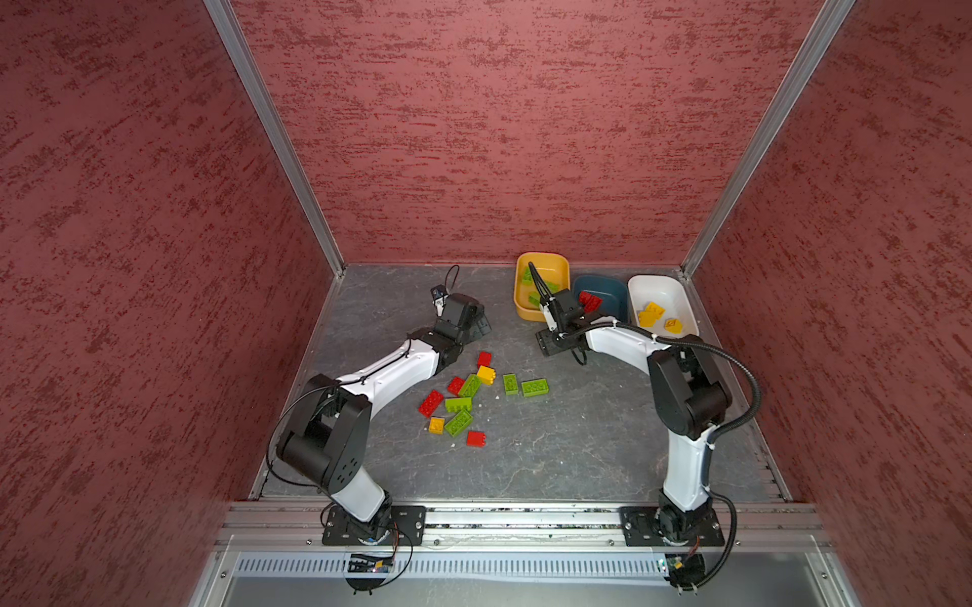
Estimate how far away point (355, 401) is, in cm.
46.2
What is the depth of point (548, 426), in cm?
89.6
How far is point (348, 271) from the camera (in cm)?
124.3
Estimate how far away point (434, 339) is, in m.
0.66
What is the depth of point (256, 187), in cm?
84.8
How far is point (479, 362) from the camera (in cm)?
100.4
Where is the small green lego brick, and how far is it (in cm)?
(511, 383), 94.7 cm
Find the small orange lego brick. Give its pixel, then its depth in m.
(436, 426), 0.883 m
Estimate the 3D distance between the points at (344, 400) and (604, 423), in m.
0.64
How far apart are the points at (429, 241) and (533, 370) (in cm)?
53.9
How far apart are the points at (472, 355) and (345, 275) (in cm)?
55.4
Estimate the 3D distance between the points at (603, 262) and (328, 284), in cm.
94.4
